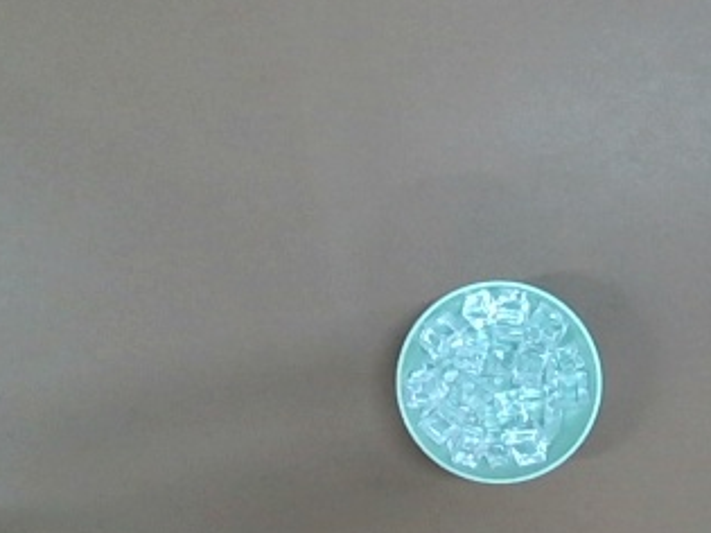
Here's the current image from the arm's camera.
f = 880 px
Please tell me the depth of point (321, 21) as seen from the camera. Point (321, 21) sits 621 mm from the camera.
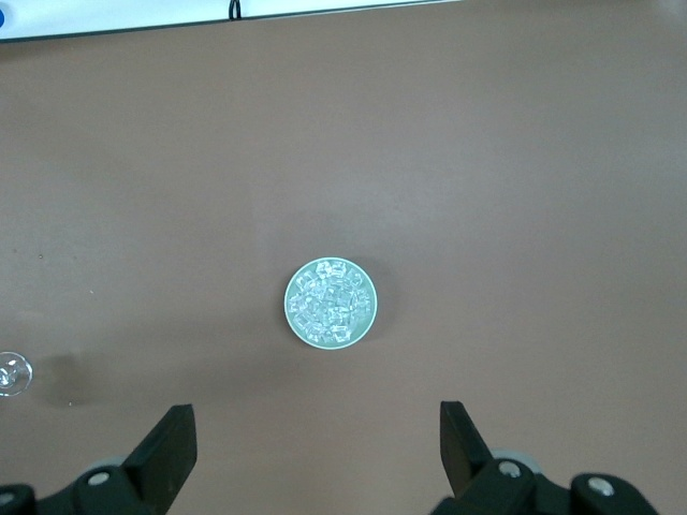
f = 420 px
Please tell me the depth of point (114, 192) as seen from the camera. Point (114, 192) sits 637 mm from the camera.
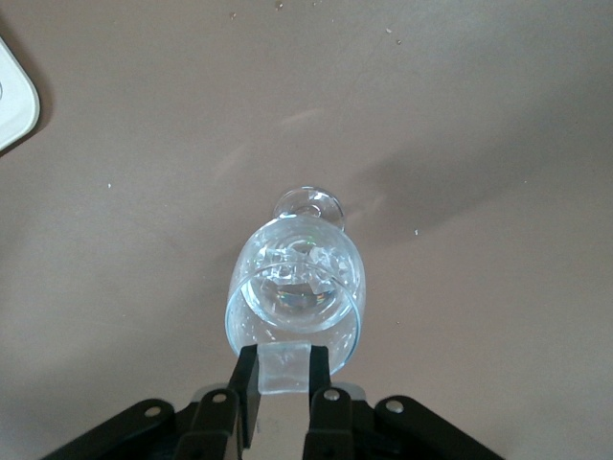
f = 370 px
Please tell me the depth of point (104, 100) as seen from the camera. Point (104, 100) sits 335 mm from the camera.
